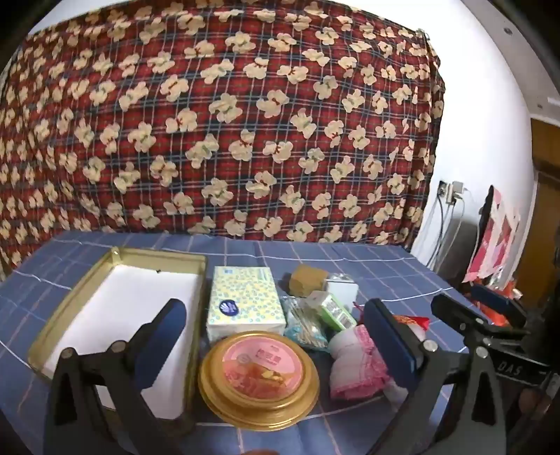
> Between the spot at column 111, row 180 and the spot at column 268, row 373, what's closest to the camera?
The spot at column 268, row 373
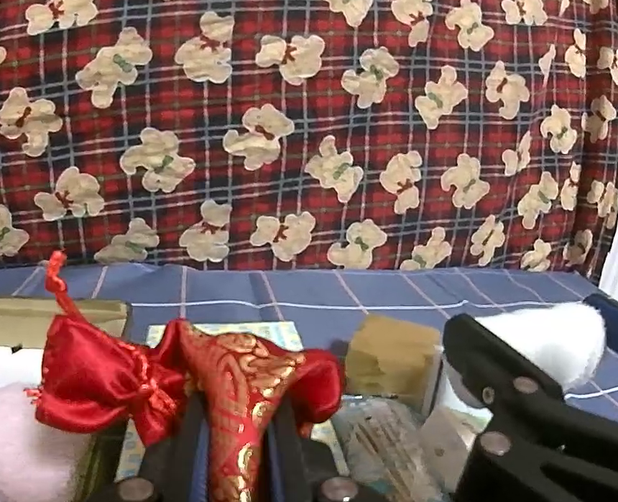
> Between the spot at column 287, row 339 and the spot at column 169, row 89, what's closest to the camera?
The spot at column 287, row 339
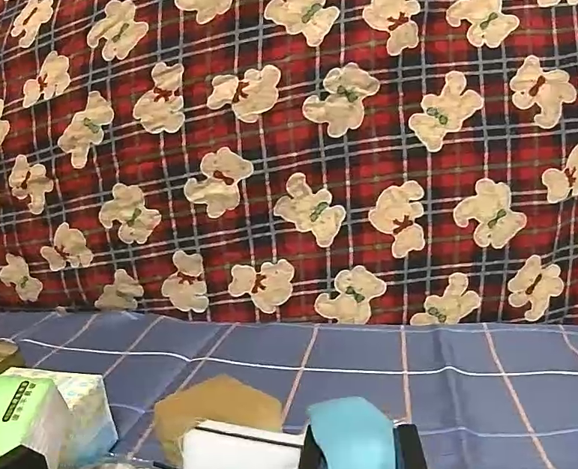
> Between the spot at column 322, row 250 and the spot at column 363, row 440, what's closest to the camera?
The spot at column 363, row 440
